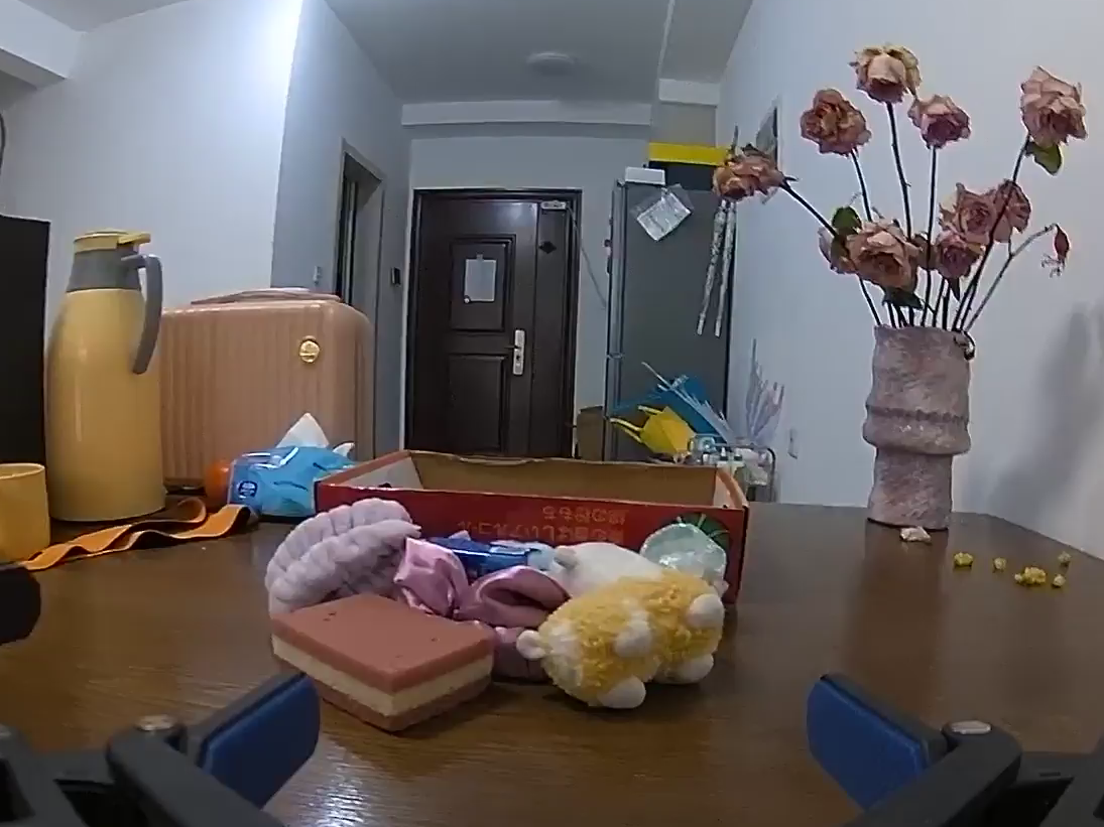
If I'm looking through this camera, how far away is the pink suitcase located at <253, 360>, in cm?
83.7cm

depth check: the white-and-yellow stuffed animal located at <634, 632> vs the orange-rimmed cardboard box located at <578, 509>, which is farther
the orange-rimmed cardboard box

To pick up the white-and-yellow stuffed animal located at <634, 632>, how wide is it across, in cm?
5.3cm

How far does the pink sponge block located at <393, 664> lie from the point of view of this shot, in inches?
13.0in

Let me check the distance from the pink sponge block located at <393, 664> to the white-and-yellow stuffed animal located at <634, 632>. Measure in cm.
11.3cm

